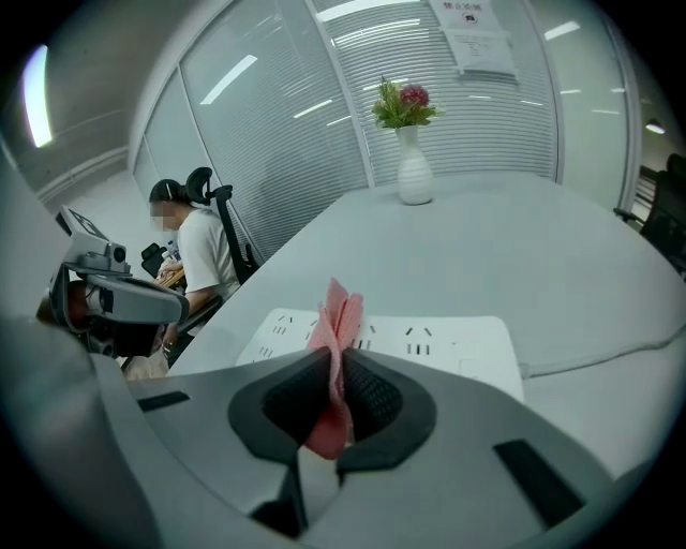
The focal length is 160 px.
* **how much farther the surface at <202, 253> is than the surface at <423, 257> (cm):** 37.2
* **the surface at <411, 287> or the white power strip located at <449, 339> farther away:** surface at <411, 287>
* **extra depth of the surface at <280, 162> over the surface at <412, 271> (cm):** 67.2
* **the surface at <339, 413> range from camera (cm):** 9.3
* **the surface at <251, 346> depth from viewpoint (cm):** 14.5
